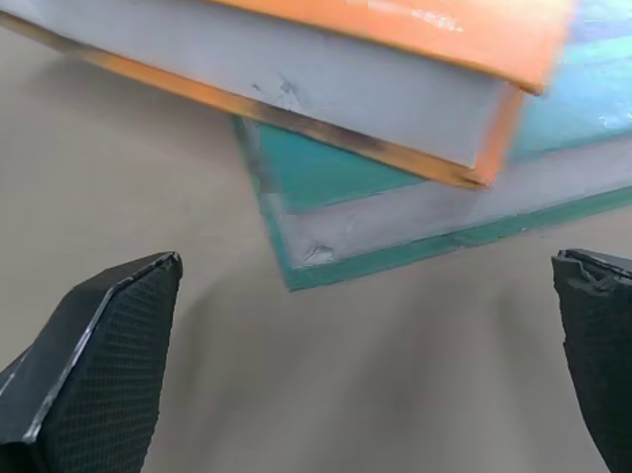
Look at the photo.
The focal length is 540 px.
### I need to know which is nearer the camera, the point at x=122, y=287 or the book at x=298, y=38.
The point at x=122, y=287.

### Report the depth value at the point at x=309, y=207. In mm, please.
Roughly 116 millimetres.

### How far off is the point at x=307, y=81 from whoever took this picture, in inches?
Roughly 4.8 inches.

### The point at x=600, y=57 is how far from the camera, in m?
Roughly 0.149 metres.

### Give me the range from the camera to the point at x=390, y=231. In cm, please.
Roughly 12.6 centimetres.

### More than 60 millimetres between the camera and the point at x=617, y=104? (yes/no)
Yes.

